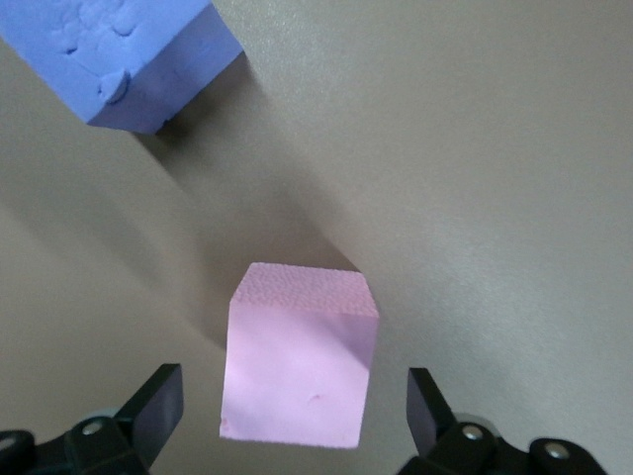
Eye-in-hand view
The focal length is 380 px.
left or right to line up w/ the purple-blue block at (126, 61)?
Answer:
Left
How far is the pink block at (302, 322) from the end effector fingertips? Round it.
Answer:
About 3 cm
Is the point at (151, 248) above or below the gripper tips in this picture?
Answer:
Above
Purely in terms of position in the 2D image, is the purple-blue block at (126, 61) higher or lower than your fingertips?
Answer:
Higher
